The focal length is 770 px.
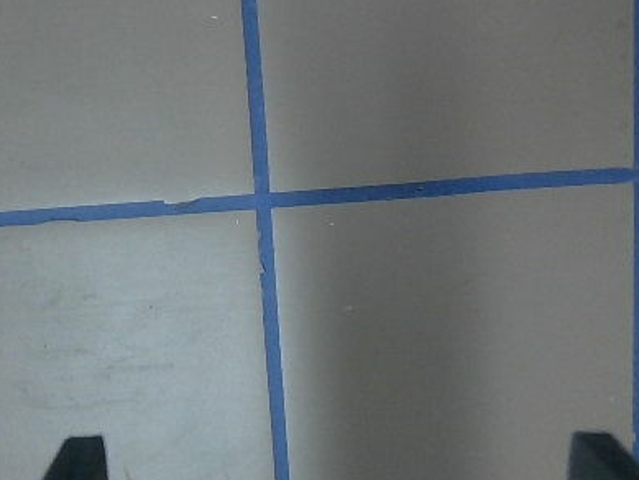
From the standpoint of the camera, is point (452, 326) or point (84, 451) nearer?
point (84, 451)

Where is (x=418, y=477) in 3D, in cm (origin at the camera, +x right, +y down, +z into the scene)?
(6.8, 16.4, 53.0)

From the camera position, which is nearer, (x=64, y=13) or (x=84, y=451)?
(x=84, y=451)

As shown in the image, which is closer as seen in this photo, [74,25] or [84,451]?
[84,451]

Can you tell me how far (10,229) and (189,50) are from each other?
0.548 feet

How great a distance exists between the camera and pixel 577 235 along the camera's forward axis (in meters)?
0.51

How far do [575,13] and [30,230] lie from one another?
37.7 centimetres

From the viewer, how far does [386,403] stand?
1.715 feet

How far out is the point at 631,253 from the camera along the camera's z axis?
1.687 feet

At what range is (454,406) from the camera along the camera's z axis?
524 millimetres

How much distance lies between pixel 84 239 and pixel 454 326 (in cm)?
25.3

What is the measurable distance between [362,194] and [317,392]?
0.449ft

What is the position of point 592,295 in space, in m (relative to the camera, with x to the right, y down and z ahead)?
(0.180, 0.037, 0.517)

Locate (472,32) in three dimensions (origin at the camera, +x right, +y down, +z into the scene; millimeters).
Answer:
(96, -131, 494)

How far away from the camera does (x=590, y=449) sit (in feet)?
0.44

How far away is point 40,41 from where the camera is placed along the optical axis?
48.7 cm

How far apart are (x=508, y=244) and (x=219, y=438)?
23.5 centimetres

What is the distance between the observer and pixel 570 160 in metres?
0.51

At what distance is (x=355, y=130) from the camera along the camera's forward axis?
0.50 metres

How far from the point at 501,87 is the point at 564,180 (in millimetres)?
72

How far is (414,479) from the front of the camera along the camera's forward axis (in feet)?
1.74
